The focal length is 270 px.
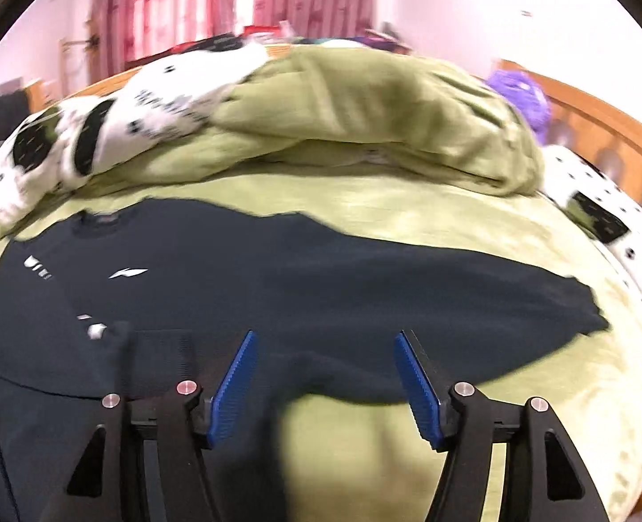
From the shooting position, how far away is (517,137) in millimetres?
461

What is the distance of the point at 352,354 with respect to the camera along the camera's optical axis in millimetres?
201

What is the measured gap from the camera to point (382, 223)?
0.365m

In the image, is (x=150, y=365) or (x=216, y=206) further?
(x=216, y=206)

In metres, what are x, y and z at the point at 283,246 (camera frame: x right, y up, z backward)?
(-0.040, 0.016, -0.290)

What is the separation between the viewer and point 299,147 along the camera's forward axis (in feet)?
1.531

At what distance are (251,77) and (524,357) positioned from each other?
599 millimetres

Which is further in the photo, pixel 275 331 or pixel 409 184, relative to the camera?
pixel 409 184

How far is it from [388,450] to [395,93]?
453mm

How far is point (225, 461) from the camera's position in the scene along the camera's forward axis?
138mm

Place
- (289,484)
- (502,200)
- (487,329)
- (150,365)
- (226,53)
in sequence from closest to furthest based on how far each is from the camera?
(289,484) < (150,365) < (487,329) < (226,53) < (502,200)

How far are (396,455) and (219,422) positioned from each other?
5.89 inches

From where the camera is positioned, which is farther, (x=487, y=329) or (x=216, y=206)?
(x=216, y=206)

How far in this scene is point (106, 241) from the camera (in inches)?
12.03

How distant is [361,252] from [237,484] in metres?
0.248

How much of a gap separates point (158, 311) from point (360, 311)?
0.192 metres

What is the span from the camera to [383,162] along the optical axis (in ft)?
1.721

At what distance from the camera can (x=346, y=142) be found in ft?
1.606

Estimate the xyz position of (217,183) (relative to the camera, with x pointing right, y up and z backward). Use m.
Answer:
(-0.176, 0.132, -0.430)

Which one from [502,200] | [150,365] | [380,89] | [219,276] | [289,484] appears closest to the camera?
[289,484]

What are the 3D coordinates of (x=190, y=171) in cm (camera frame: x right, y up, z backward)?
(-22.5, 15.5, -42.0)

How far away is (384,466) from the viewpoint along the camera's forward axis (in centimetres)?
14.6

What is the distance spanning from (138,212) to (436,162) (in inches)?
21.04
